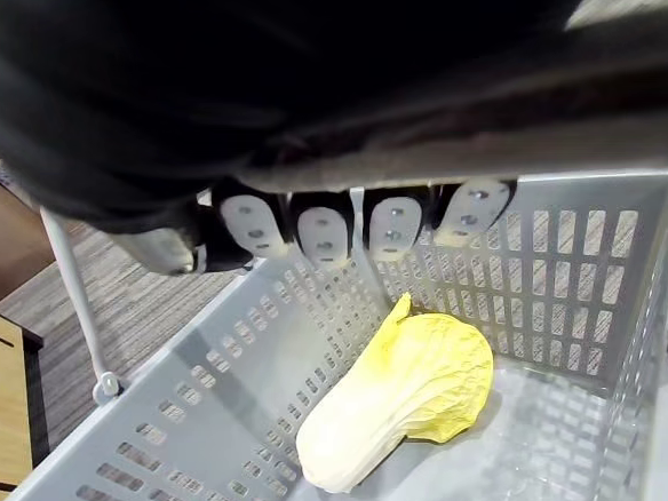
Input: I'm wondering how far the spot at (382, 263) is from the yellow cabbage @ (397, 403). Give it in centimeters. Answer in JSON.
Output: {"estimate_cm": 11.9}
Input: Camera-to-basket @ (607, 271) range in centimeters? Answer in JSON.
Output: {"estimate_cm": 21.2}
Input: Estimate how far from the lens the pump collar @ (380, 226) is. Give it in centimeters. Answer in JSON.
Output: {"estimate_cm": null}
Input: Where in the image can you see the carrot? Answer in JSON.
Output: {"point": null}
